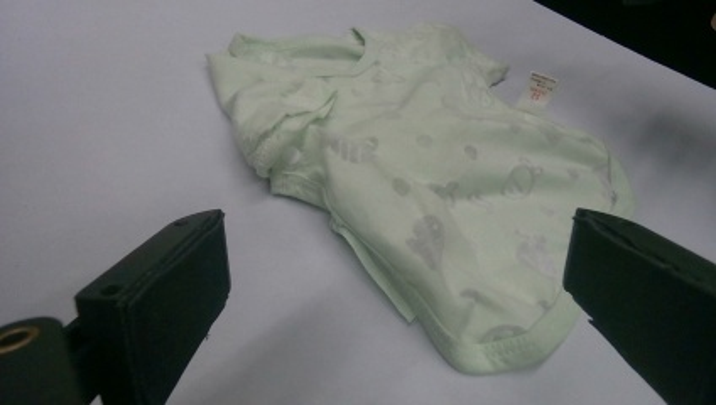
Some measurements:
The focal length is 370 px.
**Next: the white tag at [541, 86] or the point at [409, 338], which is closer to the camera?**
point at [409, 338]

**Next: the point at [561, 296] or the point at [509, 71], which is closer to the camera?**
point at [561, 296]

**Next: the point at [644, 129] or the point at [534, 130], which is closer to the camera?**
point at [534, 130]

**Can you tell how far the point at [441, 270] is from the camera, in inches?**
5.9

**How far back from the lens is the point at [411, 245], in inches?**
5.8

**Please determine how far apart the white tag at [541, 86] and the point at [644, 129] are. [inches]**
4.9

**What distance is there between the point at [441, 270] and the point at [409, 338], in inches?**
1.2

